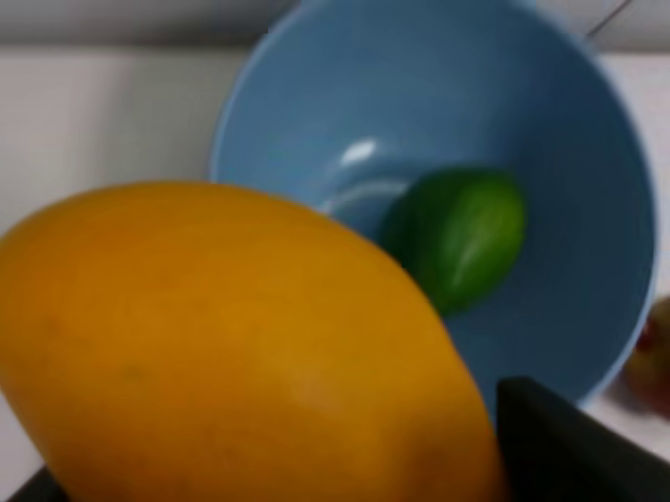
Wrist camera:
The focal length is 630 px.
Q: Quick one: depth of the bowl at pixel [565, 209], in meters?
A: Roughly 0.322 m.
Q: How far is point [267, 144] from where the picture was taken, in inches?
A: About 11.6 in from the camera.
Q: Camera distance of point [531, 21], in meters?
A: It's about 0.305 m away.
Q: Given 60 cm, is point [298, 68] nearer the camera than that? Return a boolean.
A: True
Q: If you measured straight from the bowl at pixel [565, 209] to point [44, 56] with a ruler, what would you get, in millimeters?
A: Roughly 271 mm in a straight line.
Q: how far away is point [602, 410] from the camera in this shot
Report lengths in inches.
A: Maybe 14.2 in.
